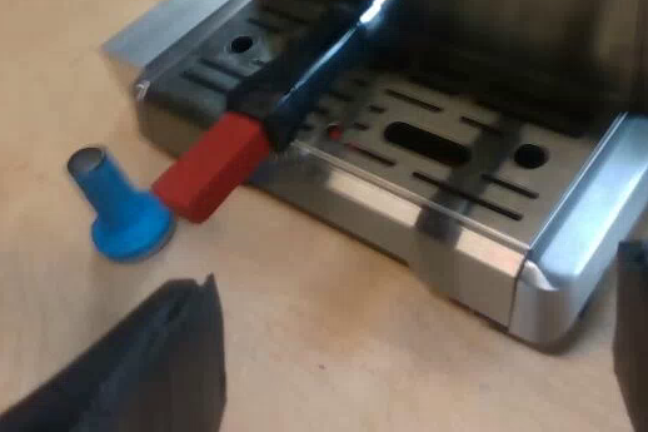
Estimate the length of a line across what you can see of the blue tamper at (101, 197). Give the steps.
Physical size ≈ 7.4 cm
Endpoints: (68, 164), (155, 252)
Apparent size = √((155 − 68)² + (252 − 164)²) = 124 px
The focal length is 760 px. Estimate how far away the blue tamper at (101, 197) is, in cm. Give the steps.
Distance from the camera = focal length × physical size / apparent size = 760 × 7.4 / 124 = 45.4 cm
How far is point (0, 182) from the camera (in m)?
0.545
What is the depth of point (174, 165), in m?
0.304
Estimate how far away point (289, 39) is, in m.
0.510
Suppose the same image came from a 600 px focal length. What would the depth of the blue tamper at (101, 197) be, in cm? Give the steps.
Distance from the camera = focal length × physical size / apparent size = 600 × 7.4 / 124 = 35.8 cm
